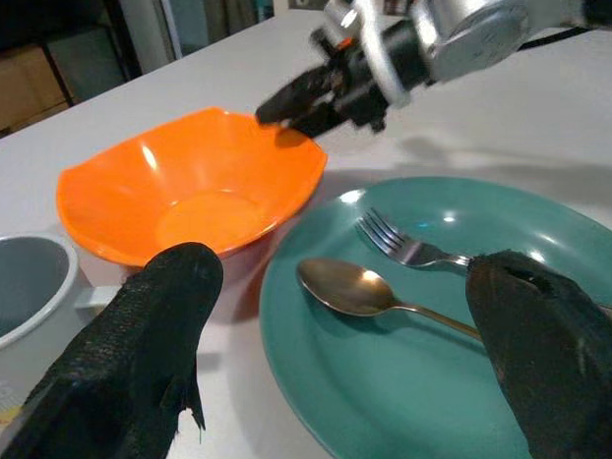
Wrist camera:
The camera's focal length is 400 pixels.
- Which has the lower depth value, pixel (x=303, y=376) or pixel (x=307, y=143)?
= pixel (x=303, y=376)
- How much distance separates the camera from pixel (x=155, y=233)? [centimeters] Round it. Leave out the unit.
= 32
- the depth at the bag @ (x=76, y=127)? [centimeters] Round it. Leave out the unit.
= Can't see any bag.
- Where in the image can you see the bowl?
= (x=190, y=193)
